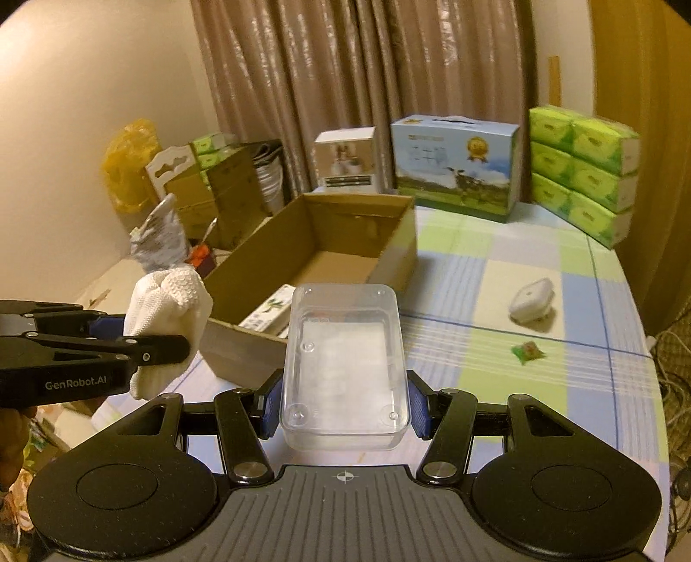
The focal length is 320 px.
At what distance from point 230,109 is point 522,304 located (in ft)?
6.647

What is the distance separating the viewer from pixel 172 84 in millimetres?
1434

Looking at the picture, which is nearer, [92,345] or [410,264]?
[92,345]

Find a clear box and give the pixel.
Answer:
(345,368)

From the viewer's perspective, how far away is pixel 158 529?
0.036 metres

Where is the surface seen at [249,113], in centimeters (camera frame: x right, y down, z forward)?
(-58.2, -114.7, 170.8)

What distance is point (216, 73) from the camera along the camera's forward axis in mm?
1534

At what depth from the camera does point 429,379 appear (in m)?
0.387

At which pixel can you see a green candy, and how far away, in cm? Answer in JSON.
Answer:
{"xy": [527, 351], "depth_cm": 37.2}

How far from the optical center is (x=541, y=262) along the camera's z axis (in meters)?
0.520

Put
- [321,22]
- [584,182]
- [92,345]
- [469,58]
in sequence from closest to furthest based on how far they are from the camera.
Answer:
[92,345]
[584,182]
[469,58]
[321,22]

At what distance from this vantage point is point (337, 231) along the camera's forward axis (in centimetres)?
60.2

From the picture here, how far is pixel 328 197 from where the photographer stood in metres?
0.561

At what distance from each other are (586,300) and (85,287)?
1.960 metres

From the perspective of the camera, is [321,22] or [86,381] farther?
[321,22]

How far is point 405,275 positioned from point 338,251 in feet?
0.578

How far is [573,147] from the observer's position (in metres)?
0.492

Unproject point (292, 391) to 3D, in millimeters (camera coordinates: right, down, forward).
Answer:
(-20, 36, 123)

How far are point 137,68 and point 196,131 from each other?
2.058ft
